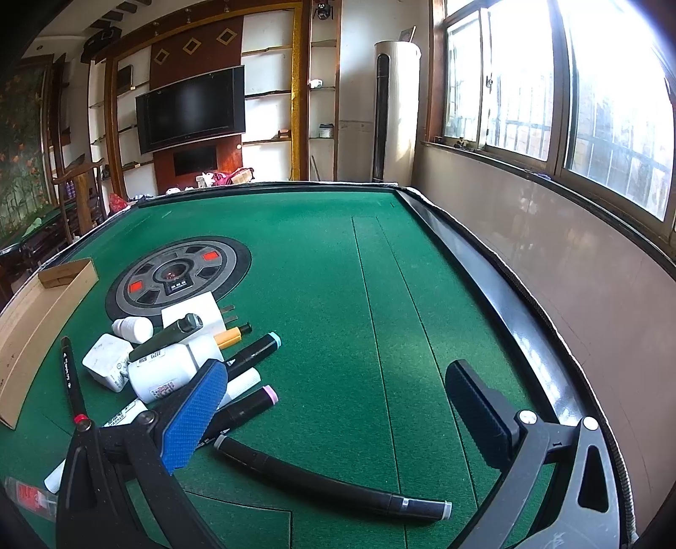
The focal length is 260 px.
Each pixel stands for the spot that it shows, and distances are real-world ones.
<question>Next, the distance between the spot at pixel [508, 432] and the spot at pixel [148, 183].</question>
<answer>321.0 centimeters</answer>
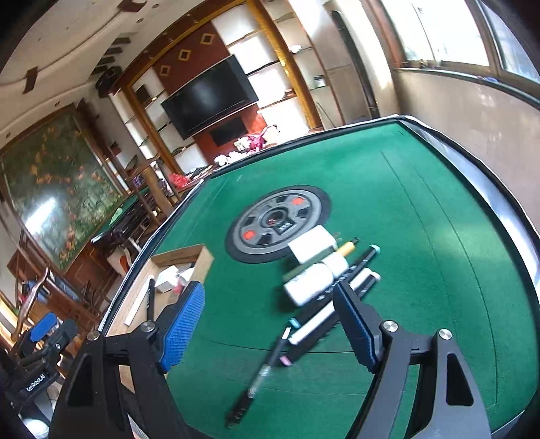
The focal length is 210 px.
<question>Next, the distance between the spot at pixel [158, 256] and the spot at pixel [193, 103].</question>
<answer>245.8 centimeters</answer>
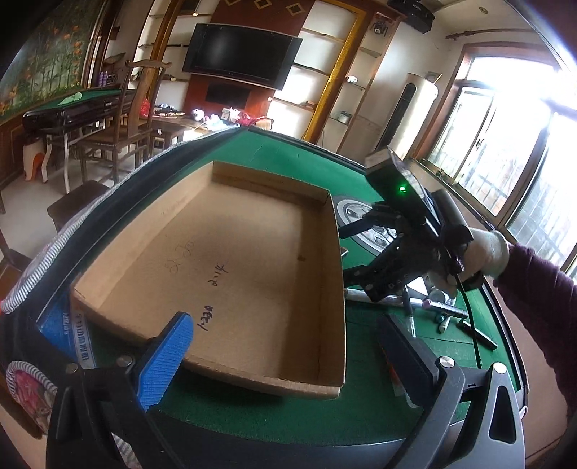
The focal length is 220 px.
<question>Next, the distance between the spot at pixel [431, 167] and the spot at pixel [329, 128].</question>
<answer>115.6 centimeters</answer>
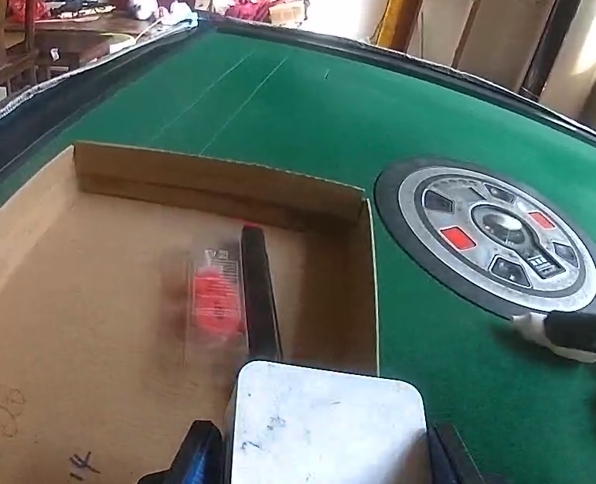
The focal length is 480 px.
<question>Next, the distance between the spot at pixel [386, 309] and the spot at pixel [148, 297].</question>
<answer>13.7 centimeters</answer>
